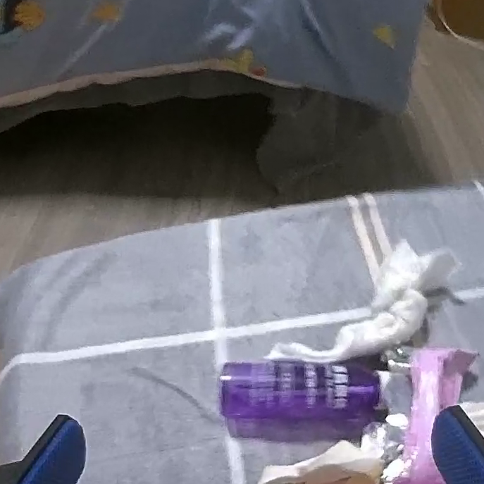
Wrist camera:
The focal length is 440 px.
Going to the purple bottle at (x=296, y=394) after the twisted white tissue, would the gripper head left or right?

Left

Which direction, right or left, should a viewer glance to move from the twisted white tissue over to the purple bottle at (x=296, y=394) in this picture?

Left

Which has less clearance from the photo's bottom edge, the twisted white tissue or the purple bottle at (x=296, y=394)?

The purple bottle

